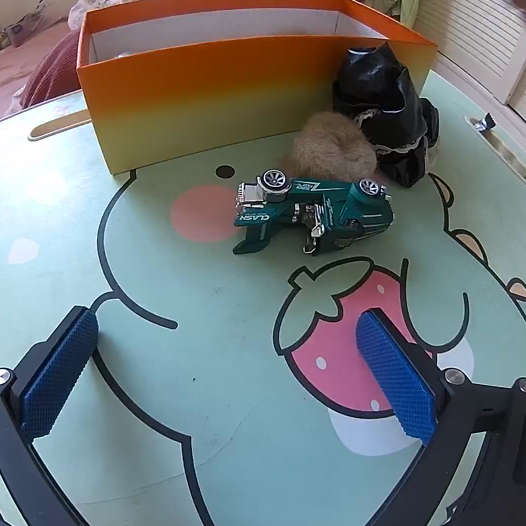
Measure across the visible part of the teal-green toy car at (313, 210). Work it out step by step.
Real span ~ 3.3 cm
Edges: (313, 255), (314, 178)
Span in the image = sqrt((314 - 313)**2 + (255 - 178)**2) = 77 px
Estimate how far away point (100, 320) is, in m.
0.111
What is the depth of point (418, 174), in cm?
15.1
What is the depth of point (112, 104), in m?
0.128
